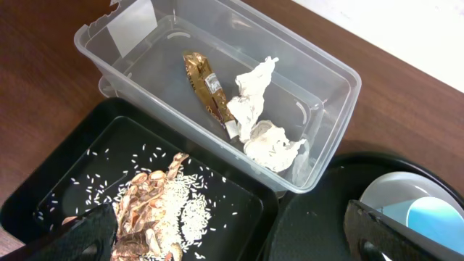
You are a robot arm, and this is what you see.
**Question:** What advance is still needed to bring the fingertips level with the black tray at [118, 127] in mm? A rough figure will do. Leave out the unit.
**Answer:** 232

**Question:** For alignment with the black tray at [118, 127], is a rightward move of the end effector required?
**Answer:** no

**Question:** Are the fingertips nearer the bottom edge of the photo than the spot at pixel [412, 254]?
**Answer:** no

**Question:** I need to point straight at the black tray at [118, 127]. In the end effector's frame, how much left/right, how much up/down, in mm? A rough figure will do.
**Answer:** left 162 and down 72

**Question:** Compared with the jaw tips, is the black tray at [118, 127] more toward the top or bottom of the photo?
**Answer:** top

